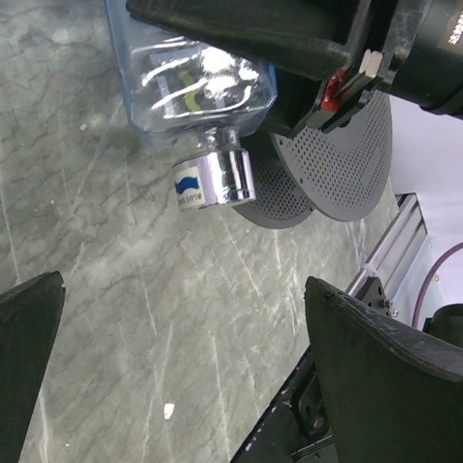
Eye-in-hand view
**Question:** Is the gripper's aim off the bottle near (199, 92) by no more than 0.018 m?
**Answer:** No.

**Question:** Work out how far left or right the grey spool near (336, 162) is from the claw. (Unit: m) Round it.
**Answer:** 0.10 m to the right.

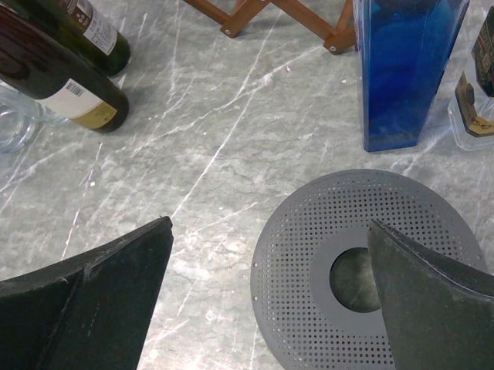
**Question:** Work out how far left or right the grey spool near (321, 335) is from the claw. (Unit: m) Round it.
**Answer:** 0.04 m to the right.

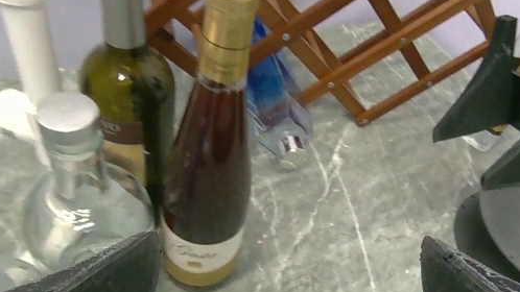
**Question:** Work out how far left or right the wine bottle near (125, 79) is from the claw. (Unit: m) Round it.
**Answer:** 0.13 m to the left.

